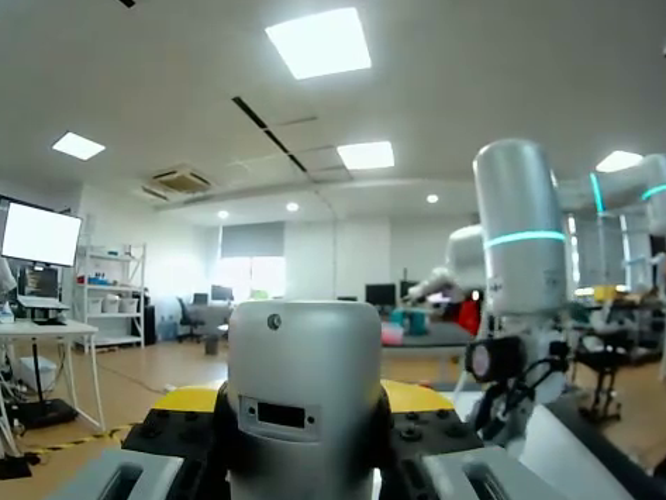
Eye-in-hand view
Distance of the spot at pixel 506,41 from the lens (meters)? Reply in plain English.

The spot at pixel 506,41 is at a depth of 1.45 meters.

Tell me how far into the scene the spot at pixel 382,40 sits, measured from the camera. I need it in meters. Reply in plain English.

The estimated depth of the spot at pixel 382,40 from the camera is 1.65 meters.

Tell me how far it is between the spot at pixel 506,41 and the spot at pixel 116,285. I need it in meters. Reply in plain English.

The actual distance between the spot at pixel 506,41 and the spot at pixel 116,285 is close to 5.43 meters.

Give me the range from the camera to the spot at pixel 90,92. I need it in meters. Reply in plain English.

Relative to the camera, the spot at pixel 90,92 sits at a depth of 1.66 meters.

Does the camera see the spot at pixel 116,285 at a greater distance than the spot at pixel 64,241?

yes

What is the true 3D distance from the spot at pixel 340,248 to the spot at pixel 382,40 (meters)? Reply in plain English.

As the crow flies, the spot at pixel 340,248 to the spot at pixel 382,40 is 4.04 meters.

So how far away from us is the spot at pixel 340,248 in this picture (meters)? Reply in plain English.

The estimated depth of the spot at pixel 340,248 from the camera is 5.43 meters.

